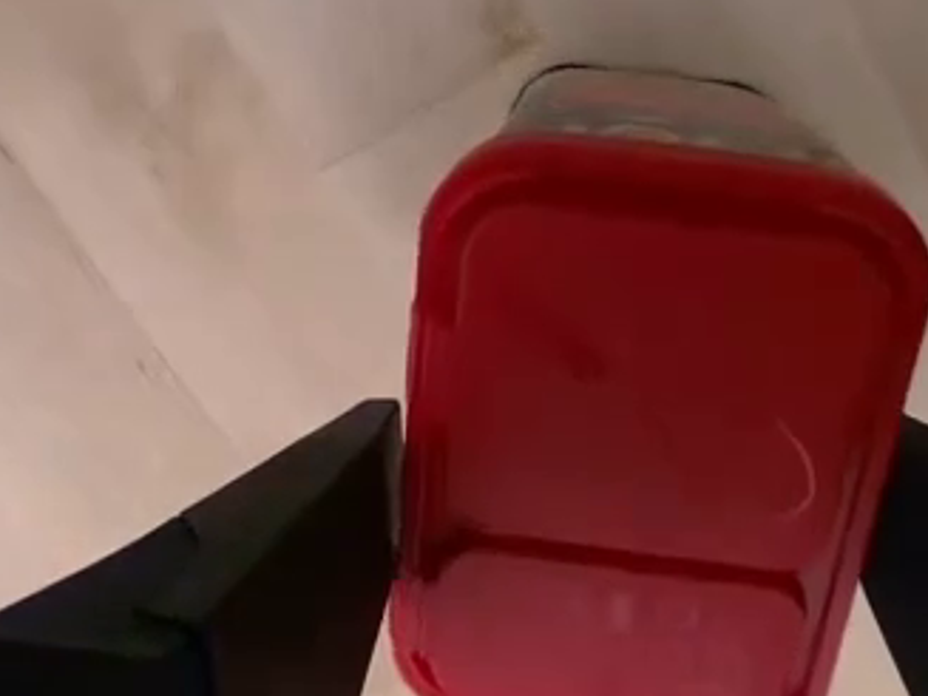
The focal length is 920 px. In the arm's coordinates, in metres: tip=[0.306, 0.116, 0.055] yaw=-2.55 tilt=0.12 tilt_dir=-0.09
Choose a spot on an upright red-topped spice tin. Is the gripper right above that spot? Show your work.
Upright red-topped spice tin: at (637, 438)
Going straight down, the gripper lands at: (633, 436)
Offset right in the picture ≈ 0.000 m
Offset up in the picture ≈ 0.009 m
Picture right, in the arm's axes = (cos(yaw), sin(yaw)) = (cos(-2.55), sin(-2.55)) = (-0.830, -0.558)
Picture up, in the arm's axes = (-sin(yaw), cos(yaw)) = (0.558, -0.830)
Move = offset right * picture right + offset up * picture up = 0.000 * (-0.830, -0.558) + 0.009 * (0.558, -0.830) = (0.005, -0.007) m
Goal = tip + move = (0.306, 0.116) + (0.005, -0.007) = (0.311, 0.109) m
Distance to move = sqrt(0.005^2 + (-0.007)^2) = 0.009 m
Lined up (within 0.02 m)? 0.009 < 0.02, so yes
